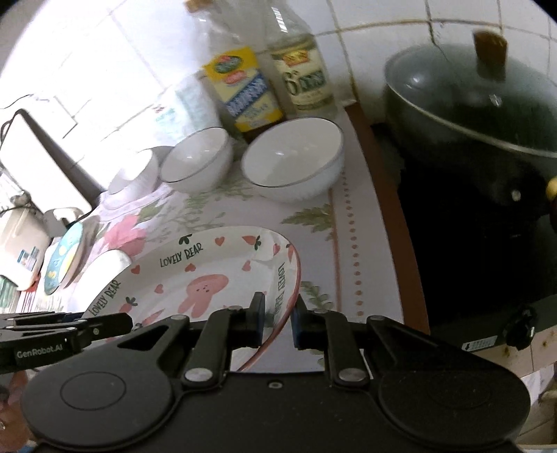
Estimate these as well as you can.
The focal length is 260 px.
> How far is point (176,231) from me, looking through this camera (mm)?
368 millimetres.
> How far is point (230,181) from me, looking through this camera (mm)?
380 millimetres.
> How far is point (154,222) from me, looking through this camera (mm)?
406 millimetres.
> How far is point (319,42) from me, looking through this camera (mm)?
303 millimetres.
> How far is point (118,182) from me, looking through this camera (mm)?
467 millimetres.
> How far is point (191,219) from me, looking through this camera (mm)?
368 millimetres.
